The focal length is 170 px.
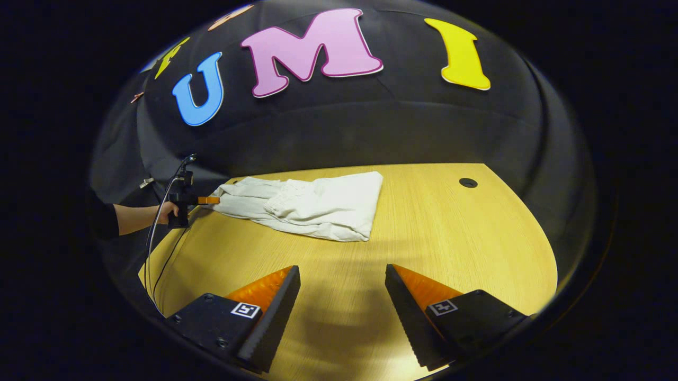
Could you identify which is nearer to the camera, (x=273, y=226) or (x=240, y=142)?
(x=273, y=226)

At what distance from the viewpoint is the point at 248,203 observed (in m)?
0.468

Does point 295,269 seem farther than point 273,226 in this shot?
No

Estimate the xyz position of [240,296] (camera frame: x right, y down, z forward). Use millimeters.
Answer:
(-68, 78, 80)

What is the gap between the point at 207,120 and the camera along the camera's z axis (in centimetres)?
43.5

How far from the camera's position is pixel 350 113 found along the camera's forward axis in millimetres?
417

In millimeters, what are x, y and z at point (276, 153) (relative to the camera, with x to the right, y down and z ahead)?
(-218, -163, 541)

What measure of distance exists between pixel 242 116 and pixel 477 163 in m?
0.826

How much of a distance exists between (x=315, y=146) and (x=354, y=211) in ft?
0.987

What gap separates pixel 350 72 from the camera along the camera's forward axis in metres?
0.329

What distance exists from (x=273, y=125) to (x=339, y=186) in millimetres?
311

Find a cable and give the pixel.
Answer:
(150, 239)

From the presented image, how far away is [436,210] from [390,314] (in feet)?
0.814

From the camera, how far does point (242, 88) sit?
1.173ft

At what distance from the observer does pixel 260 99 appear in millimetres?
390

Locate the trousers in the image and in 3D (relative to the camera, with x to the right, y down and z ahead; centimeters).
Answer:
[312, 206], at (-5.7, 2.8, 34.2)

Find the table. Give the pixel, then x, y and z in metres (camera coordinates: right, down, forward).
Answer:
(449, 237), at (0.195, 0.087, 0.247)

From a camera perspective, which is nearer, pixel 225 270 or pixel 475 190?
pixel 225 270

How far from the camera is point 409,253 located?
24.6 cm

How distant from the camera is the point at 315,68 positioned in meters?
0.325
